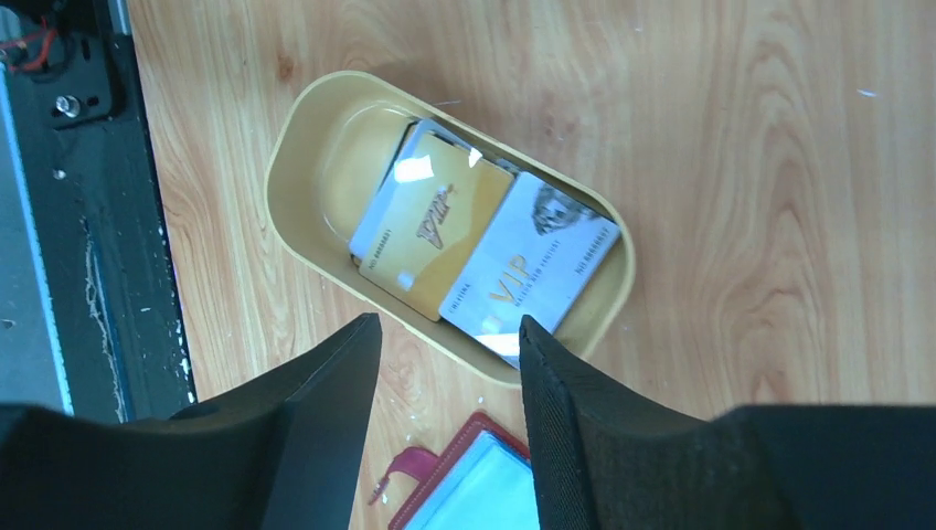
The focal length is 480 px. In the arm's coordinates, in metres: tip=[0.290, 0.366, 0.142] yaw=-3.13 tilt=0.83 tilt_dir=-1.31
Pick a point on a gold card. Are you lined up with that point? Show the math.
Gold card: pixel (453, 187)
Spot straight below the gripper: (500, 289)
Gap right in the image: about -0.025 m
Gap up in the image: about 0.052 m
Image right, in the arm's axes = (cos(yaw), sin(yaw)) = (cos(-3.13), sin(-3.13)) = (-1.000, -0.012)
Image up, in the arm's axes = (-sin(yaw), cos(yaw)) = (0.012, -1.000)
Move = gap right * image right + gap up * image up = -0.025 * (-1.000, -0.012) + 0.052 * (0.012, -1.000) = (0.026, -0.052) m
Goal = tip + move = (0.290, 0.366) + (0.026, -0.052) = (0.316, 0.314) m
Length of the move = sqrt(0.026^2 + (-0.052)^2) = 0.058 m
Lined up (within 0.02 m)? 0.058 >= 0.02, so no
